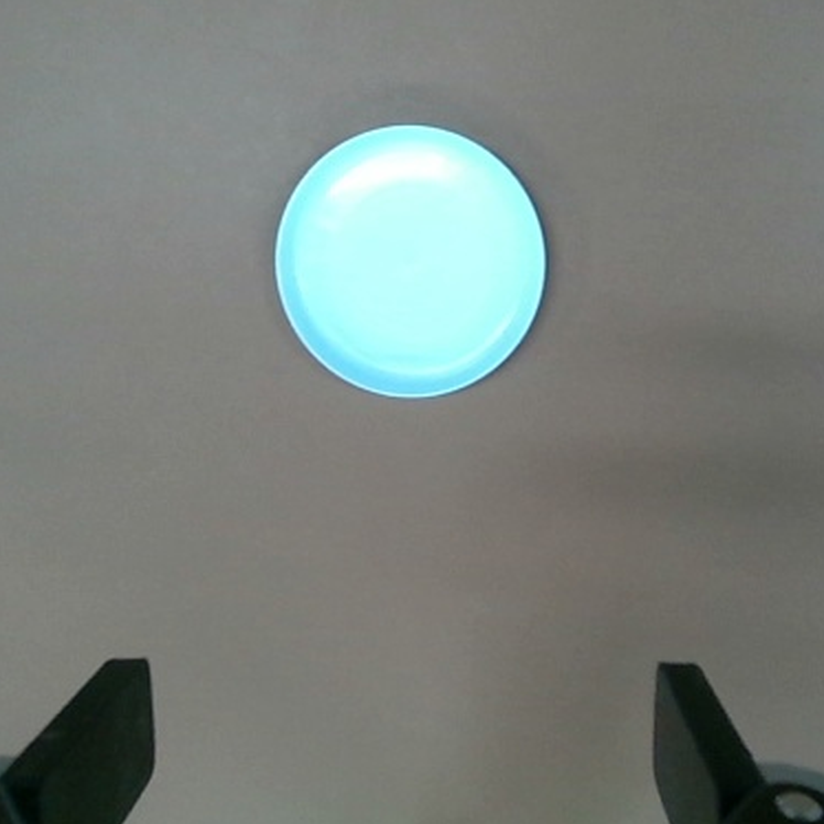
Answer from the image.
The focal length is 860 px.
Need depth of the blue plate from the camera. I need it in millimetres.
598 mm
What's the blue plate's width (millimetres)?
187 mm
